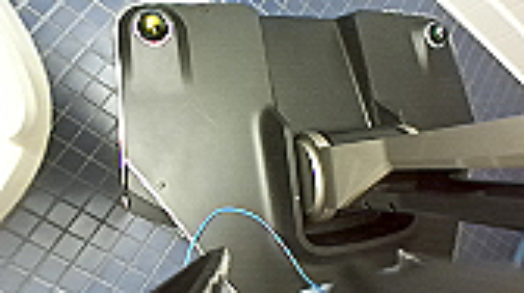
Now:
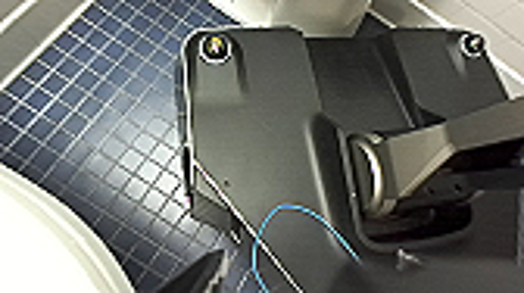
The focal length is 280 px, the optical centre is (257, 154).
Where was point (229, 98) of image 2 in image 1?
[168, 86]
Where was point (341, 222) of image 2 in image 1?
[282, 225]
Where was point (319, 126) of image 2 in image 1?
[268, 121]
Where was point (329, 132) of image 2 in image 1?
[276, 129]
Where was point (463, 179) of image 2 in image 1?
[398, 199]
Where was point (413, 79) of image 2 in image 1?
[373, 70]
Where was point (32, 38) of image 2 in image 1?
out of view
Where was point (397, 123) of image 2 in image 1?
[353, 116]
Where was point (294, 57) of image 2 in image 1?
[246, 41]
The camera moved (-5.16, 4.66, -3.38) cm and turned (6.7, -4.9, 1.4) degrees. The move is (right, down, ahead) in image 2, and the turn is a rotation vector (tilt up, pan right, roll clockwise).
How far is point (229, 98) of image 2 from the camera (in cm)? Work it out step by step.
Same point in image 1: (168, 86)
Lens distortion: small
Without the rotation = (168, 86) rotated by (-6.7, 4.9, -1.4) degrees = (194, 123)
Disparity in x = 194 - 229 = -35 px
Pixels from centre = 194 - 257 = -63 px
Depth = (focal length · move right - pixels from centre · move ahead) / disparity = (280 · (-5.16) - (-63) · (-3.38)) / (-35) = (-1444.8 - 212.94) / (-35) = -1657.74 / (-35) = 47.4 cm
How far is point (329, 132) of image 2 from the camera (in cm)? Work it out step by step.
Same point in image 1: (276, 129)
Lens distortion: small
Without the rotation = (276, 129) rotated by (-6.7, 4.9, -1.4) degrees = (300, 161)
Disparity in x = 300 - 329 = -29 px
Pixels from centre = 300 - 257 = 43 px
Depth = (focal length · move right - pixels from centre · move ahead) / disparity = (280 · (-5.16) - 43 · (-3.38)) / (-29) = (-1444.8 - (-145.34)) / (-29) = -1299.46 / (-29) = 44.8 cm
